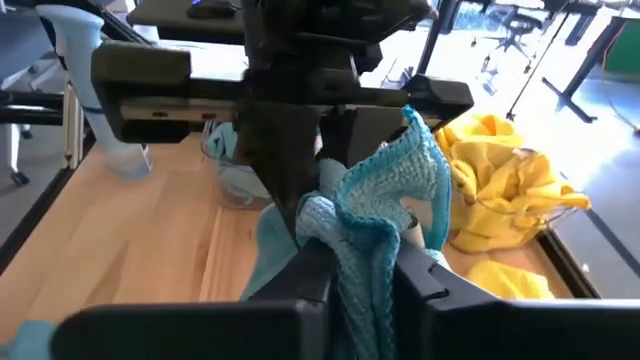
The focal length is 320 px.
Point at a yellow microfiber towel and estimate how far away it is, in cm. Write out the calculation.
Position in the image: (514, 284)
Edges: (469, 271), (553, 296)
Apparent size = √((553 − 469)² + (296 − 271)²) = 88 px
Actual size ≈ 11.4 cm
Depth = focal length × actual size / apparent size = 320 × 11.4 / 88 = 41.5 cm
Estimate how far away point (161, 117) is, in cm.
14.2
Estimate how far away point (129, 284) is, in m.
0.386
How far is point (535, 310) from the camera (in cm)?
3.5
